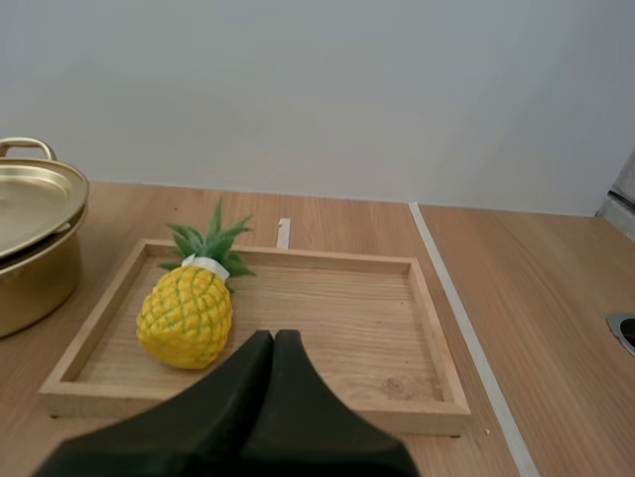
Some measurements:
1. Can you measure the spot at (541, 251) to the pineapple at pixel (187, 314) (cm)? Reply in plain English.
I get 39.4 cm.
2. Say the depth of the pineapple at pixel (187, 314). In cm, please. Reply in plain English.
23.4 cm from the camera.
3. How far does the camera sit from the tray at pixel (336, 319) (cm)? Reply in plain English.
It's about 31.5 cm away.
4. The spot at (615, 62) is further than the spot at (13, 277) by how much (cm)? Reply in plain English.
It's 15.9 cm deeper.
5. Please identify which of the spot at (78, 278) and the spot at (541, 251) is nearest the camera. Reply in plain English.
That's the spot at (78, 278).
